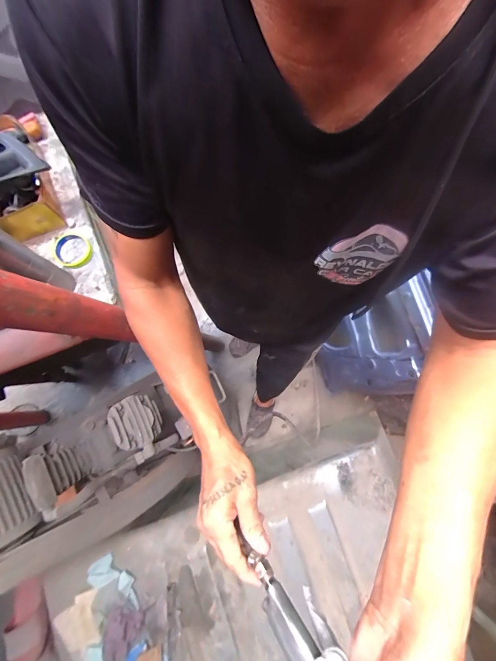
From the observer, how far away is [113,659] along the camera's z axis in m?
0.770

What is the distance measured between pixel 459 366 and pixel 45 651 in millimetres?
1351

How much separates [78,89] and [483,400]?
0.396 meters

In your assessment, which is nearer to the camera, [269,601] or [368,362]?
[269,601]

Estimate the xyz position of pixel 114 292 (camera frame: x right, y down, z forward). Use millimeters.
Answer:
(-324, -93, 681)

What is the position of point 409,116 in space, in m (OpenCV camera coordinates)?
(0.092, -0.121, 0.159)

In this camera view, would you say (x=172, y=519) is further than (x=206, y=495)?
Yes

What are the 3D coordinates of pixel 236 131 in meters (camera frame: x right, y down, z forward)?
(-0.007, -0.125, 0.176)

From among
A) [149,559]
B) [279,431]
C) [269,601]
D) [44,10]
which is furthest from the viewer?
[279,431]

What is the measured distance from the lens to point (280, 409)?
1306 millimetres

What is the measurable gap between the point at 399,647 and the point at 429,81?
13.39 inches

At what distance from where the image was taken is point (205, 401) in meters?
0.362

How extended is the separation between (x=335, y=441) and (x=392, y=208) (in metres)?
1.261

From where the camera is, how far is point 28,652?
2.612ft

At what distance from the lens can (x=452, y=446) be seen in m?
0.243

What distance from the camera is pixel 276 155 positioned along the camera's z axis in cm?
18.3

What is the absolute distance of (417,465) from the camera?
0.252 metres

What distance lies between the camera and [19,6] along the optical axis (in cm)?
16.2

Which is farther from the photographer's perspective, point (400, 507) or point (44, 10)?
point (400, 507)

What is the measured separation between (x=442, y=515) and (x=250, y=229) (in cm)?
27.9

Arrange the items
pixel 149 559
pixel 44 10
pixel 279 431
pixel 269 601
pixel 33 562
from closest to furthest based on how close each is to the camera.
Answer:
pixel 44 10 → pixel 269 601 → pixel 33 562 → pixel 149 559 → pixel 279 431

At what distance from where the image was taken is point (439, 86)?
5.82 inches

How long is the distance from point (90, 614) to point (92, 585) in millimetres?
65
